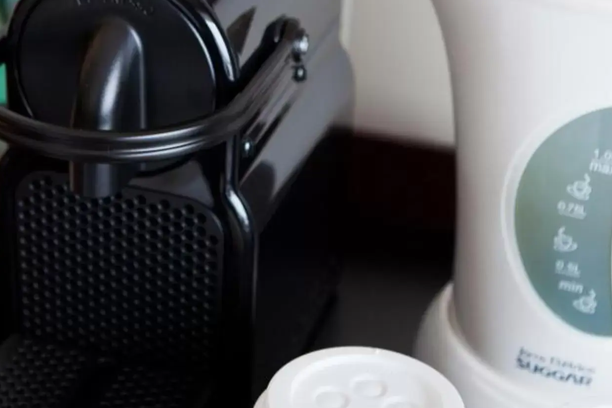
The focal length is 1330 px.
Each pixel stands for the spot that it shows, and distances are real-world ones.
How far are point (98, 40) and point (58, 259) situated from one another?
15 cm

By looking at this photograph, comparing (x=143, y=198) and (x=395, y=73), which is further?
(x=395, y=73)

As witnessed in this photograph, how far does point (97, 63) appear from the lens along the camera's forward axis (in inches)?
24.3

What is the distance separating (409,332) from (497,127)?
0.67 ft

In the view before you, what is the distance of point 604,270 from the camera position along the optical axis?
0.71 metres

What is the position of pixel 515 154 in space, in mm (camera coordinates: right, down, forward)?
(109, -26, 709)

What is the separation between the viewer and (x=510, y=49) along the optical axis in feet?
2.23

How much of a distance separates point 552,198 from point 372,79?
11.9 inches

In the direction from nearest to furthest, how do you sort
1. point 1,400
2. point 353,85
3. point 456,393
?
1. point 456,393
2. point 1,400
3. point 353,85

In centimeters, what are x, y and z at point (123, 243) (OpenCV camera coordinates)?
(-10, 2, 70)

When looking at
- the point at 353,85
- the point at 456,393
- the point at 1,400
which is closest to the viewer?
the point at 456,393

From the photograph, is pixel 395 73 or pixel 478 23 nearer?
pixel 478 23

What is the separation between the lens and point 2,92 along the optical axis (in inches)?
34.0

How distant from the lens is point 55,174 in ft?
2.26

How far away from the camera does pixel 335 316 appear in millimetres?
879

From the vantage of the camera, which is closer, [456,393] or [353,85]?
[456,393]

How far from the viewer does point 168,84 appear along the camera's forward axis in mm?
648

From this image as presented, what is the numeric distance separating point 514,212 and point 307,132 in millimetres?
130

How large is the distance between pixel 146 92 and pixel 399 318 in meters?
0.30

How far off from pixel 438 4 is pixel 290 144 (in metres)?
0.11

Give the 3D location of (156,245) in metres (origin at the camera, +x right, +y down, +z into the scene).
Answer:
(-0.08, 0.02, 0.70)

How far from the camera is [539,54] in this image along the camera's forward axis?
0.67 metres

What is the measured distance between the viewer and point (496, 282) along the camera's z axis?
745 mm
